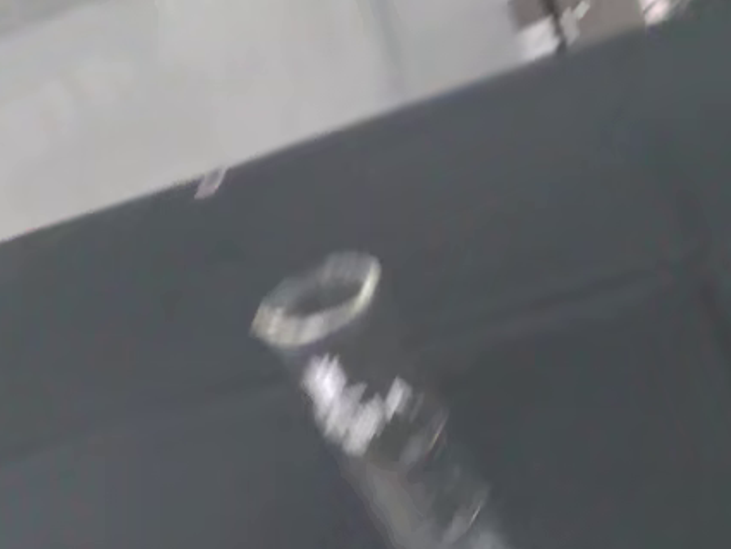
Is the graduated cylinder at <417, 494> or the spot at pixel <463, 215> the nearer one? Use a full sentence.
The nearer to the camera, of the graduated cylinder at <417, 494> and the spot at pixel <463, 215>, is the graduated cylinder at <417, 494>.
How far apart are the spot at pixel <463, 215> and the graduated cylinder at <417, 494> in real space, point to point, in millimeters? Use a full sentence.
The distance from the spot at pixel <463, 215> to the graduated cylinder at <417, 494> is 431mm.
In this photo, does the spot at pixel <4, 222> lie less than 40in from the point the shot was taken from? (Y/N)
N.
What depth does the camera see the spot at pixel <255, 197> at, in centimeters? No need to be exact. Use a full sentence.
The estimated depth of the spot at pixel <255, 197> from the camera is 82cm.
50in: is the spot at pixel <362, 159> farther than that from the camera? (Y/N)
N.
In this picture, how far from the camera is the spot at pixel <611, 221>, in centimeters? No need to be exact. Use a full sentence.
Measured from the camera, the spot at pixel <611, 221> is 60cm away.
